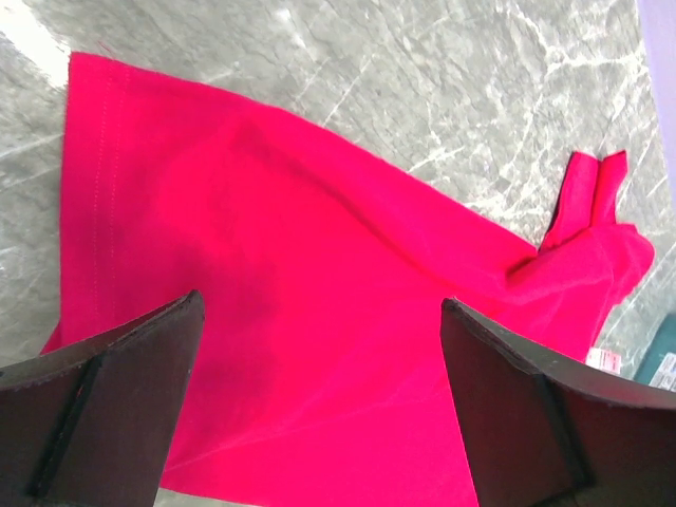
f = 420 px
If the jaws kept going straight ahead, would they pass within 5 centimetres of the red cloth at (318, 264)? no
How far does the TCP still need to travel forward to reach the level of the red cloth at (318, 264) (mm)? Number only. 83
